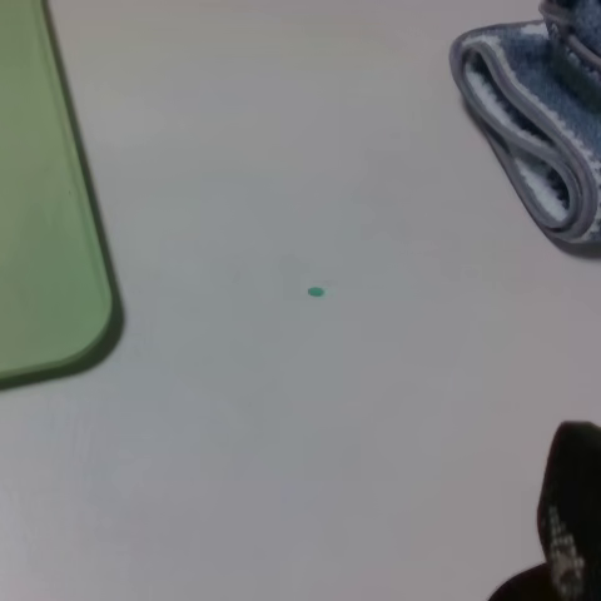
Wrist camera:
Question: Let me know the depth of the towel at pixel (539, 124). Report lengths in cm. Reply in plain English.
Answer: Somewhere near 42.2 centimetres.

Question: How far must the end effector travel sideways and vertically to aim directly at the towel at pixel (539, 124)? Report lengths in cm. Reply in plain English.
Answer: 18.1 centimetres right and 0.2 centimetres up should do it.

